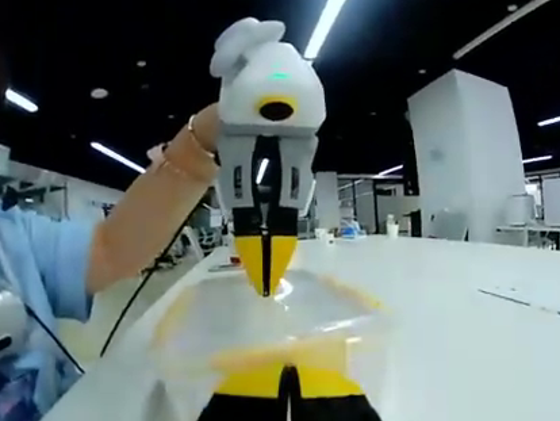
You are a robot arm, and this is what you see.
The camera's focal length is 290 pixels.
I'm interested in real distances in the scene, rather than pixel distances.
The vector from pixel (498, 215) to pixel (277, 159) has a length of 127 inches.
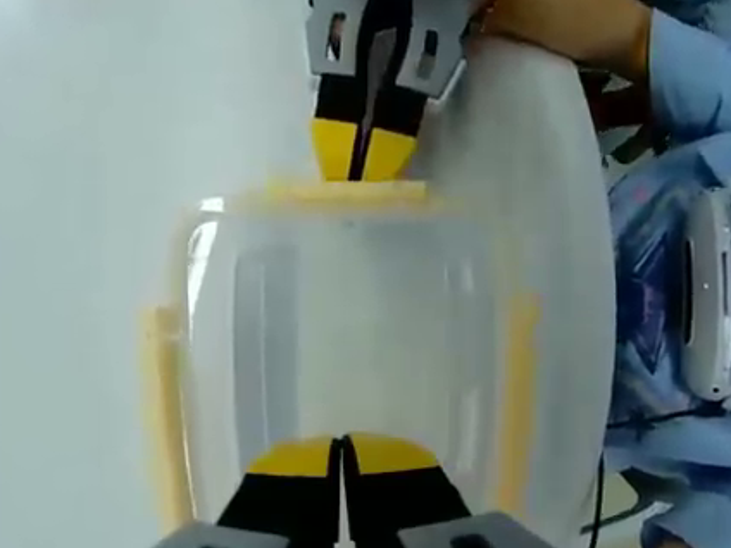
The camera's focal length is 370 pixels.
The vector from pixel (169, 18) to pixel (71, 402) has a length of 12 inches.
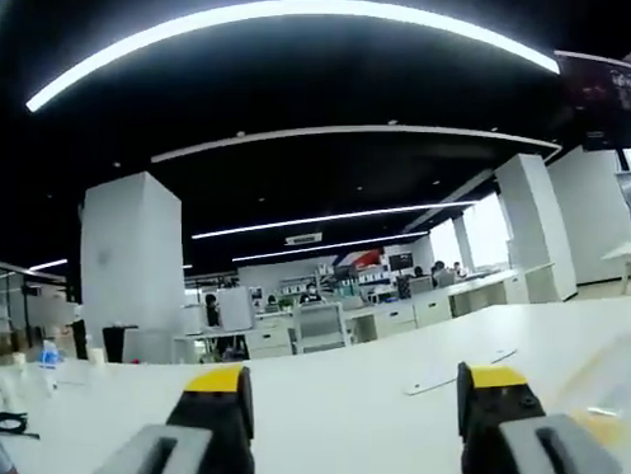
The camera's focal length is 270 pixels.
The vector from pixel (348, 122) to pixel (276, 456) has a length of 116 inches.
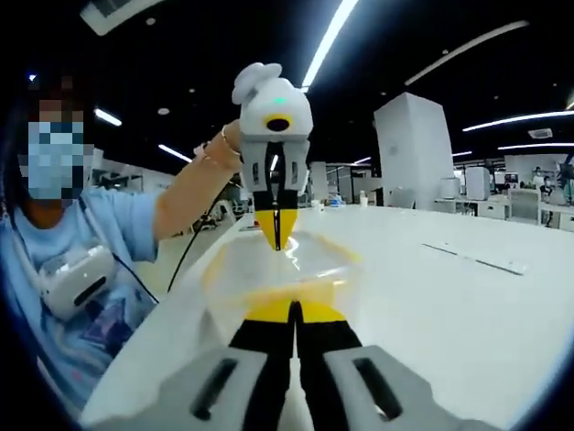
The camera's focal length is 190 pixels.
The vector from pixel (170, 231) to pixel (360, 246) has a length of 18 inches.
